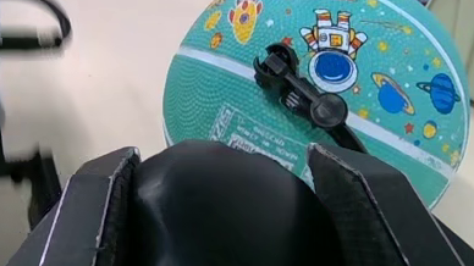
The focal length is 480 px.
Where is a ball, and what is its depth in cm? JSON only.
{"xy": [370, 46], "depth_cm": 21.4}
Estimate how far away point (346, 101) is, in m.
0.210
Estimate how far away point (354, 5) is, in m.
0.224
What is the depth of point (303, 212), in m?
0.080
